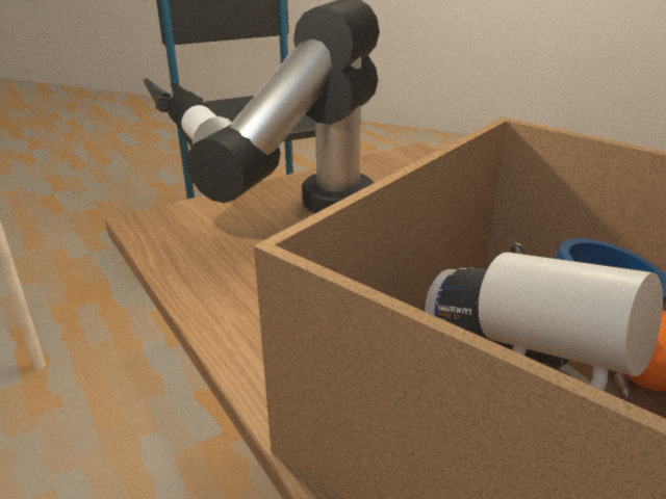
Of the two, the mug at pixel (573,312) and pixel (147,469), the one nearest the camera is the mug at pixel (573,312).
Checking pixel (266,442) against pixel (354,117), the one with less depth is pixel (266,442).
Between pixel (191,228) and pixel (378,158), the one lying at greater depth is pixel (378,158).
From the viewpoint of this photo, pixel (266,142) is 851 millimetres away.
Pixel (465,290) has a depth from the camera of 552 millimetres.
